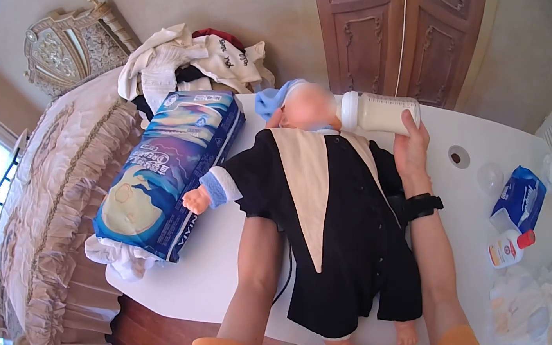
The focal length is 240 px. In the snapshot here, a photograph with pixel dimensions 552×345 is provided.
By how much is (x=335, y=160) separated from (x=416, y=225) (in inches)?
6.71

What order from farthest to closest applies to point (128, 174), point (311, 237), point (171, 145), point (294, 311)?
1. point (171, 145)
2. point (128, 174)
3. point (294, 311)
4. point (311, 237)

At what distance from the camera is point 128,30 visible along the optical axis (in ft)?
3.660

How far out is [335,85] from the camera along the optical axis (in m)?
1.405

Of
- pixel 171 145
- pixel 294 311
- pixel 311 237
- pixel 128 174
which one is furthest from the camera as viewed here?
pixel 171 145

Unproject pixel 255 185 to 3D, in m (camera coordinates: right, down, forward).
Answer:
(-0.030, 0.019, 0.352)

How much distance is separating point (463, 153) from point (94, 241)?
80.0cm

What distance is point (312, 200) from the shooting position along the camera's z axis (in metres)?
0.330

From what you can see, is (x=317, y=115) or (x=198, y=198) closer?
(x=198, y=198)

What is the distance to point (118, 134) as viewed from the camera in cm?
115.0

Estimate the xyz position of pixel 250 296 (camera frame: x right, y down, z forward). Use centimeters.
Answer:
(-3.5, 17.4, 30.6)

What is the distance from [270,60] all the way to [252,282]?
4.284ft

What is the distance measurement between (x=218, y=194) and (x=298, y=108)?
21.4 cm

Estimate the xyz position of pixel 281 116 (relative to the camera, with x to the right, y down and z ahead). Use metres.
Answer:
(0.011, -0.103, 0.433)

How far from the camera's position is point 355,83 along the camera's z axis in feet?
4.300

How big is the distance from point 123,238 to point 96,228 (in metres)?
0.069

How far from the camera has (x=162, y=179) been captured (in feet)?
1.344

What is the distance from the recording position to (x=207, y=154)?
46.0 cm

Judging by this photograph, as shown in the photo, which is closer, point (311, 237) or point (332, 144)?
point (311, 237)

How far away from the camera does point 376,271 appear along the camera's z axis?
0.294m

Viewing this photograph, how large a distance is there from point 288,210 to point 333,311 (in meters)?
0.158

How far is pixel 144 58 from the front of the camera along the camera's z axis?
853mm
